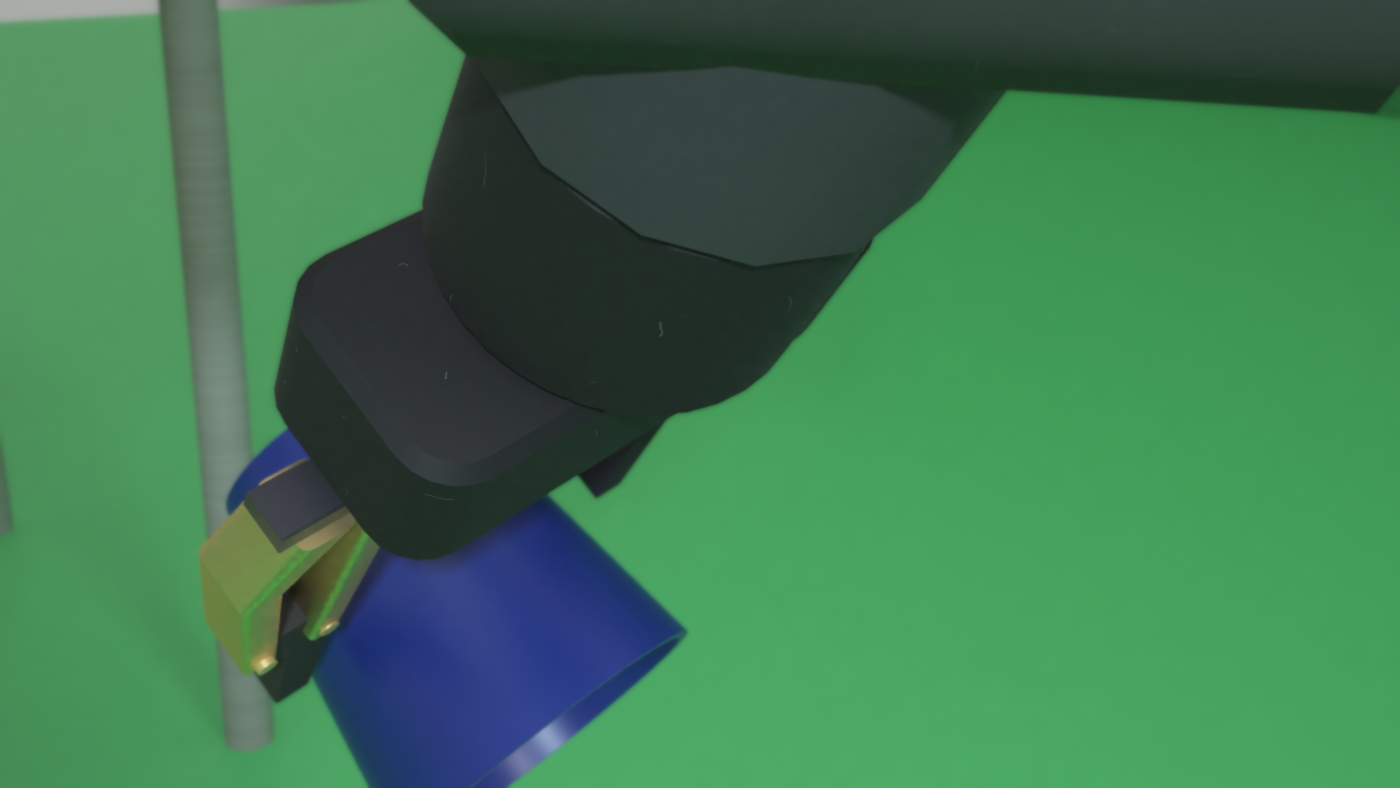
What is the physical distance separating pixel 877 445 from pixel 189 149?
0.746 m

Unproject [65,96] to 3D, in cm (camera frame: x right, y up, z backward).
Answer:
(-123.7, 58.0, -295.0)

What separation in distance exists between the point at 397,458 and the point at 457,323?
0.026 metres

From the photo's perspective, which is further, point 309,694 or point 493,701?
point 309,694

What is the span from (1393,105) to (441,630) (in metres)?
3.261

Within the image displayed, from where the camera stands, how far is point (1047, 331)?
169.1 cm

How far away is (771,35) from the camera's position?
0.161 metres

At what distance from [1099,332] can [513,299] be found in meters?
1.539

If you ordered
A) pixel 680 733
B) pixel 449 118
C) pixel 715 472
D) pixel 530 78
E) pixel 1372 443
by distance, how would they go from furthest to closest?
pixel 1372 443, pixel 715 472, pixel 680 733, pixel 449 118, pixel 530 78

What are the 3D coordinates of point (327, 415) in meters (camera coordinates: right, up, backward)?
(-0.061, -0.004, -0.249)

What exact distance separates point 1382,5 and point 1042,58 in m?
0.033

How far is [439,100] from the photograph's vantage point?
3035 mm

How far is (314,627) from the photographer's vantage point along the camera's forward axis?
0.311m

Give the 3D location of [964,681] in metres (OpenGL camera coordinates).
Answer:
(0.170, -0.185, -0.974)

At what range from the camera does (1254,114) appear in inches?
124.95

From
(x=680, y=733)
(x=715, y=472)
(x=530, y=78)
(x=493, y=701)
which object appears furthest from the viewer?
(x=715, y=472)

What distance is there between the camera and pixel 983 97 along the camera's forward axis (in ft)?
0.627

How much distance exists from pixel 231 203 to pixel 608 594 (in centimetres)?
48.3

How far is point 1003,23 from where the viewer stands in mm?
149

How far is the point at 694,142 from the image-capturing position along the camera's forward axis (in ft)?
0.609

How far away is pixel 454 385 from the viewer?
242mm

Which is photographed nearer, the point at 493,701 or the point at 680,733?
the point at 493,701
